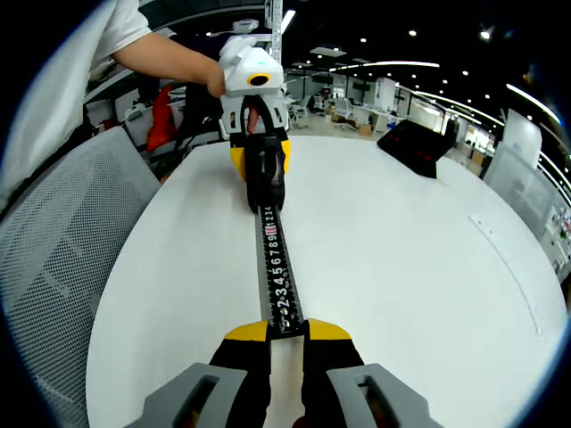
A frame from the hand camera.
Tell me the distance from the viewpoint to the point at (432, 221).
=> The point at (432, 221) is at a depth of 23.0 centimetres.
Based on this photo, what's the distance between the point at (432, 221) and the point at (207, 184)?
=> As the crow flies, the point at (432, 221) to the point at (207, 184) is 36.9 centimetres.
Tell me the distance from the viewpoint to the point at (198, 178).
=> The picture puts the point at (198, 178) at a depth of 31.1 centimetres.
nearer the camera? the point at (412, 168) or the point at (330, 82)
=> Comparing how far the point at (412, 168) and the point at (330, 82) are from the camera, the nearer is the point at (412, 168).
